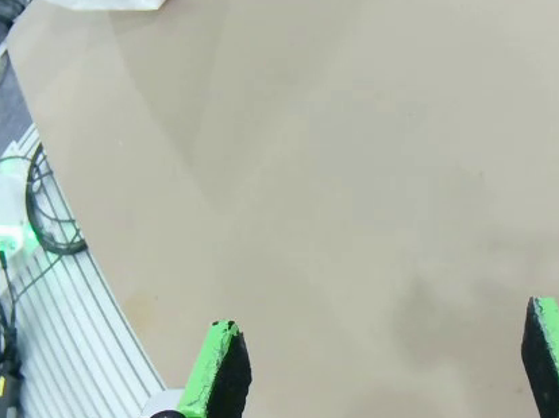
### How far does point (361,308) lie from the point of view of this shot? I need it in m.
0.433 metres

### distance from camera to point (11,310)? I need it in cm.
75.4 centimetres

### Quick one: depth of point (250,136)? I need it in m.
0.500 metres

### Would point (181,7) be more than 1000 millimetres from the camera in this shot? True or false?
False

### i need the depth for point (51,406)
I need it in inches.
27.2 inches

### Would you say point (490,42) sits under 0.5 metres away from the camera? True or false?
True

